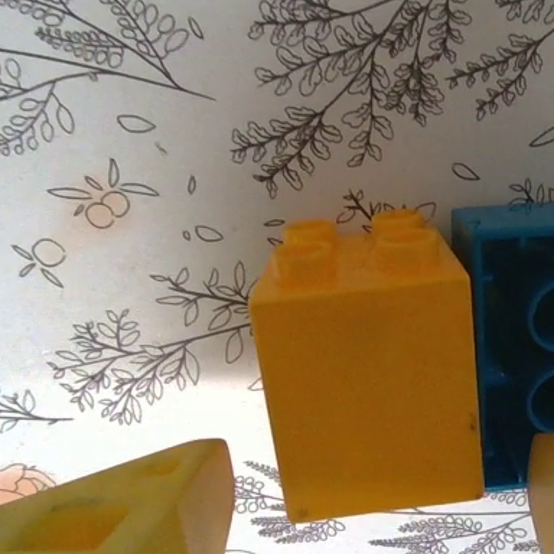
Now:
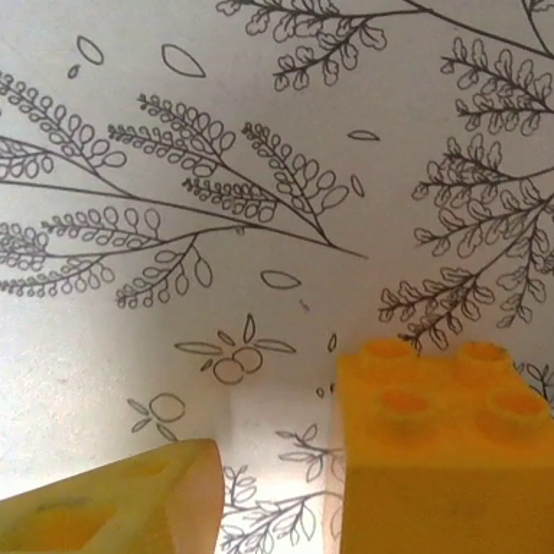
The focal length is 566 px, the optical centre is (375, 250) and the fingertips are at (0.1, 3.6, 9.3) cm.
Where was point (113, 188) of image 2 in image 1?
out of view
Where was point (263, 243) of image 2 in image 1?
[116, 88]
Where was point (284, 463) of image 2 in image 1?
[162, 307]
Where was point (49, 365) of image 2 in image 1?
out of view
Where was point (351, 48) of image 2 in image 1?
out of view
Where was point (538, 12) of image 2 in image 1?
out of view
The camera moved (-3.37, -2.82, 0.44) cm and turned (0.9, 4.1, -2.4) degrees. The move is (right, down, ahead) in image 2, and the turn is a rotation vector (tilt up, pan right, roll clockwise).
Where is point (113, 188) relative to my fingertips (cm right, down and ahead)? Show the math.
In image 1: out of view, so can't triangulate
Estimated depth: about 8.7 cm
Right of the camera = (x - centre x) * depth / focal length = (113 - 375) * 8.7 / 566 = -4.0 cm
Down from the camera = (y - centre y) * depth / focal length = (188 - 250) * 8.7 / 566 = -1.0 cm
From the fingertips = (right, down, depth) - fingertips = (-4.0, -1.0, 8.7) - (0.1, 3.6, 9.3) = (-4.1, -4.6, -0.6) cm
Is that point where the fingertips would close? no
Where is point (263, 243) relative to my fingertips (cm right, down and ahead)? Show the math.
In image 1: (116, 88)
Lens distortion: small
Corrected for the turn = (116, 88) rotated by (-0.9, -4.1, 2.4) degrees = (74, 80)
Disparity in x = 74 - 263 = -189 px
Pixels from centre = 74 - 375 = -301 px
Depth = (focal length * move right - pixels from centre * move ahead) / disparity = (566 * (-3.37) - (-301) * 0.44) / (-189) = (-1907.42 - (-132.44)) / (-189) = -1774.98 / (-189) = 9.4 cm
Right of the camera = (x - centre x) * depth / focal length = (263 - 375) * 9.4 / 566 = -1.9 cm
Down from the camera = (y - centre y) * depth / focal length = (243 - 250) * 9.4 / 566 = -0.1 cm
From the fingertips = (right, down, depth) - fingertips = (-1.9, -0.1, 9.4) - (0.1, 3.6, 9.3) = (-2.0, -3.7, 0.1) cm
Is that point where the fingertips would close? no
